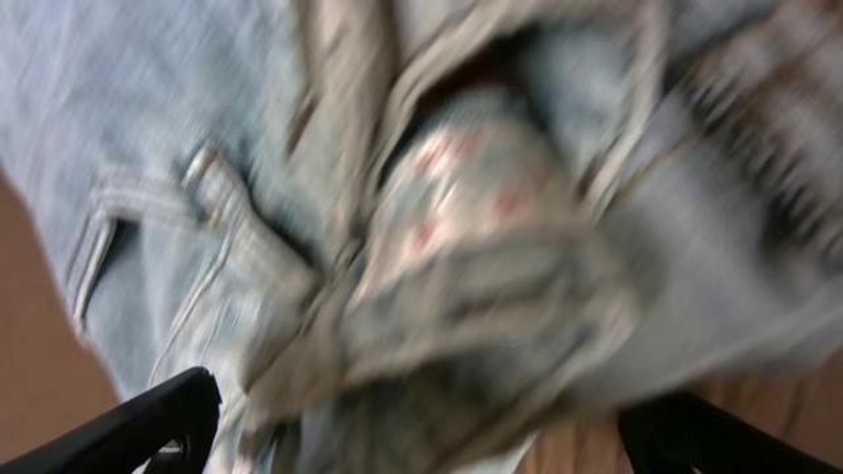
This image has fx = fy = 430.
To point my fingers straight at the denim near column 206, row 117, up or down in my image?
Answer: Up
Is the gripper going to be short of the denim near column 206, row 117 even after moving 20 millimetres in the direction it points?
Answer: Yes
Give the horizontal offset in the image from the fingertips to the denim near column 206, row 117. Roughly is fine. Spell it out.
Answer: Fifty-four millimetres to the left
